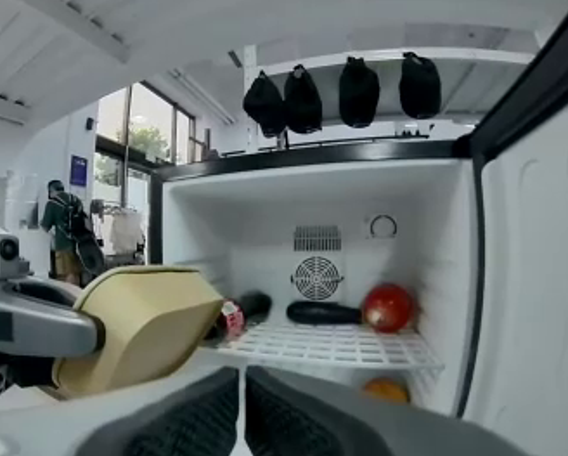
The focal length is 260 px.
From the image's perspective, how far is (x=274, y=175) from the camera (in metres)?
0.303

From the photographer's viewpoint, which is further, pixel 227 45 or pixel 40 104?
pixel 40 104

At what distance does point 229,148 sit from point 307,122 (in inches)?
244.57

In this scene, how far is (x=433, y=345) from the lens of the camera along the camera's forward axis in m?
0.334

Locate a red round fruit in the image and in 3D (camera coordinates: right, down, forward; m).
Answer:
[390, 307], at (0.173, 0.126, 0.404)

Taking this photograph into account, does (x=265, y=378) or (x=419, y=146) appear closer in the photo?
(x=265, y=378)

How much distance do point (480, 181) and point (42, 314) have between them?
0.350 metres

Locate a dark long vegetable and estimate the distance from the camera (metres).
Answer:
[322, 311], 0.469 metres

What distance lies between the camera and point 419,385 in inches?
14.25

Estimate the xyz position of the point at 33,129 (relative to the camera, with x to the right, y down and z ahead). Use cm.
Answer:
(-325.6, -136.8, 241.9)

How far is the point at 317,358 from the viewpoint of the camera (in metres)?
0.325

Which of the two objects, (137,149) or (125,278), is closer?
(125,278)

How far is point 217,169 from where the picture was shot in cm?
32.0

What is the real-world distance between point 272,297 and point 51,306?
1.368ft

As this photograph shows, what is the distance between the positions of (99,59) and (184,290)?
2836 millimetres

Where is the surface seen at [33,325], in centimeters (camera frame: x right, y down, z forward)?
(-13.7, 5.5, 10.1)

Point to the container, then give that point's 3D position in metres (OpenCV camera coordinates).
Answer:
(142, 326), at (-0.082, 0.059, 0.133)

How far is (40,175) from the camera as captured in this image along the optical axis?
264.8 centimetres

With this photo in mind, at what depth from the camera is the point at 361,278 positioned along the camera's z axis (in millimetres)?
481

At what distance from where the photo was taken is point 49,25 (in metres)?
1.273

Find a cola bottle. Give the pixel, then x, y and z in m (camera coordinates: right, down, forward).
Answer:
[238,311], at (-0.069, 0.130, 0.390)
